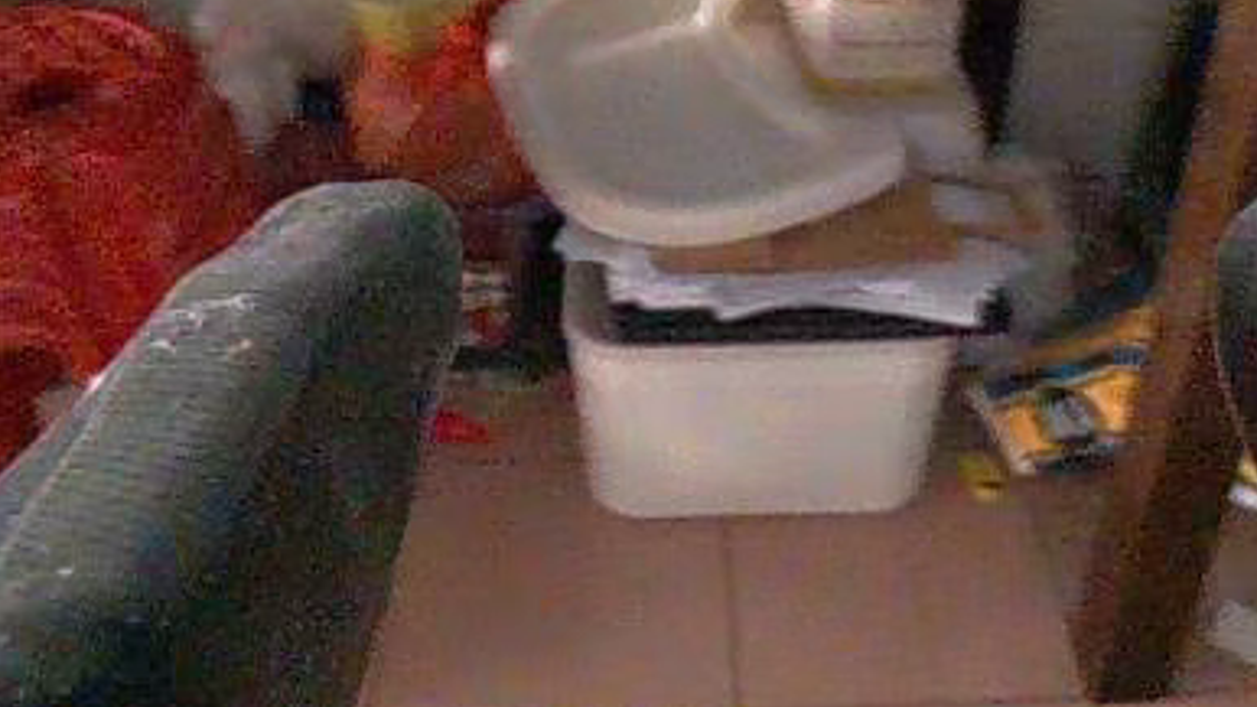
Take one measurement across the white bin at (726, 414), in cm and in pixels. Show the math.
Physical size ≈ 30.9 cm
Endpoints: (578, 383), (925, 456)
Size in pixels = √((925 - 578)² + (456 - 383)²) = 355 px
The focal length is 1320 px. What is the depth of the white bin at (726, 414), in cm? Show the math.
Distance = focal length × physical size / size in pixels = 1320 × 30.9 / 355 = 114.9 cm
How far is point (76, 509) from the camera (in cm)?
6.1
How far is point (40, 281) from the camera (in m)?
0.799
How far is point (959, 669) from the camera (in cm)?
104.5
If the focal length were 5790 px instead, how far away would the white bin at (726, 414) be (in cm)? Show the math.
Distance = focal length × physical size / size in pixels = 5790 × 30.9 / 355 = 504.0 cm
